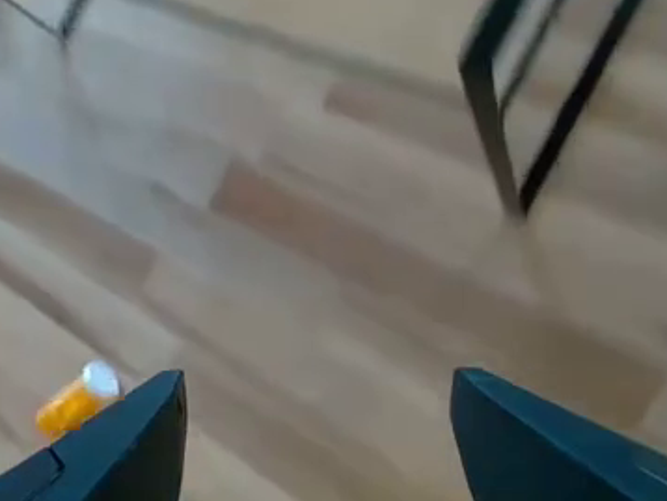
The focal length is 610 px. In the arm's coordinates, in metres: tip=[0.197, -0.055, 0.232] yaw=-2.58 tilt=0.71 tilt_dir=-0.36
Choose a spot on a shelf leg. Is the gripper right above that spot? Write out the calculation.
Shelf leg: pixel (571, 108)
Where the gripper would land: (504, 400)
Gap right in the image ≈ 0.045 m
Gap up in the image ≈ 0.160 m
Image right, in the arm's axes = (cos(yaw), sin(yaw)) = (cos(-2.58), sin(-2.58)) = (-0.846, -0.533)
Image up, in the arm's axes = (-sin(yaw), cos(yaw)) = (0.533, -0.846)
Move = gap right × image right + gap up × image up = 0.045 × (-0.846, -0.533) + 0.160 × (0.533, -0.846) = (0.047, -0.159) m
New position = tip + move = (0.197, -0.055) + (0.047, -0.159) = (0.244, -0.214) m
Distance to move = √(0.047² + (-0.159)²) = 0.166 m
Lined up (within 0.02 m)? 0.166 ≥ 0.02, so no
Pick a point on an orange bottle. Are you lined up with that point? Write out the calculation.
Orange bottle: pixel (77, 401)
Where the gripper would land: (504, 400)
Gap right in the image ≈ -0.281 m
Gap up in the image ≈ 0.000 m
Image right, in the arm's axes = (cos(yaw), sin(yaw)) = (cos(-2.58), sin(-2.58)) = (-0.846, -0.533)
Image up, in the arm's axes = (-sin(yaw), cos(yaw)) = (0.533, -0.846)
Move = gap right × image right + gap up × image up = -0.281 × (-0.846, -0.533) + 0.000 × (0.533, -0.846) = (0.238, 0.150) m
New position = tip + move = (0.197, -0.055) + (0.238, 0.150) = (0.435, 0.095) m
Distance to move = √(0.238² + 0.150²) = 0.281 m
Lined up (within 0.02 m)? 0.281 ≥ 0.02, so no
